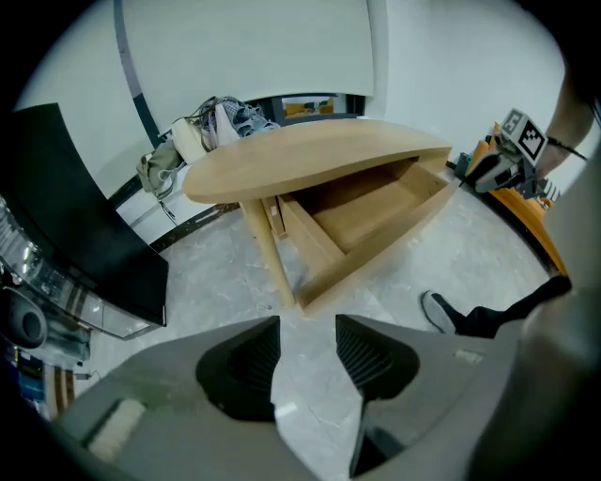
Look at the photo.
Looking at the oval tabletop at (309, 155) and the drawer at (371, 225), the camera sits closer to the oval tabletop.
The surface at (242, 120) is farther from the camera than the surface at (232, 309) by 99 mm.
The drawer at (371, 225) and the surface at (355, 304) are 339 mm apart.
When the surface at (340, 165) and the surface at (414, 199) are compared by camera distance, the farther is the surface at (414, 199).
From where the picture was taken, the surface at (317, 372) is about 337 mm away.
